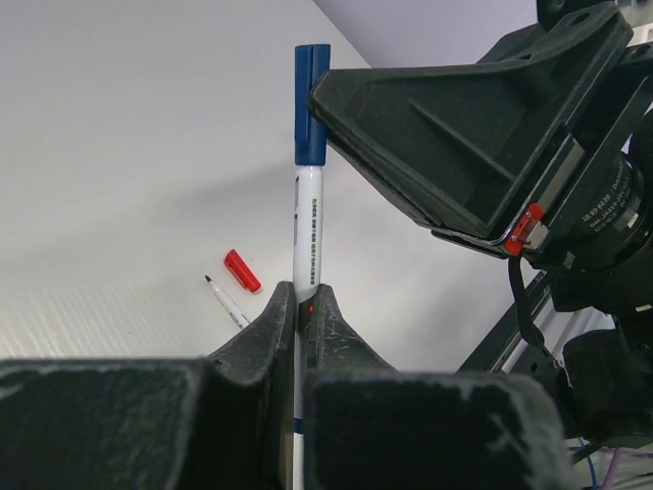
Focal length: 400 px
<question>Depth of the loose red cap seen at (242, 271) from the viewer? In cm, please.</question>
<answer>Approximately 34.7 cm</answer>
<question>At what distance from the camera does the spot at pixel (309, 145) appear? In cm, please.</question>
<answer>Approximately 13.4 cm</answer>
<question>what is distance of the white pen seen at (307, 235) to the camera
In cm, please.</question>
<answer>Approximately 13.8 cm</answer>
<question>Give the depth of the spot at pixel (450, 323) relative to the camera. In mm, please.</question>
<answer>Approximately 447 mm</answer>
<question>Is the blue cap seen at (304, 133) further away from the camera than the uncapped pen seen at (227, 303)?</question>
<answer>No</answer>
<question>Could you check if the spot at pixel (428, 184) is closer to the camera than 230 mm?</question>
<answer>Yes</answer>
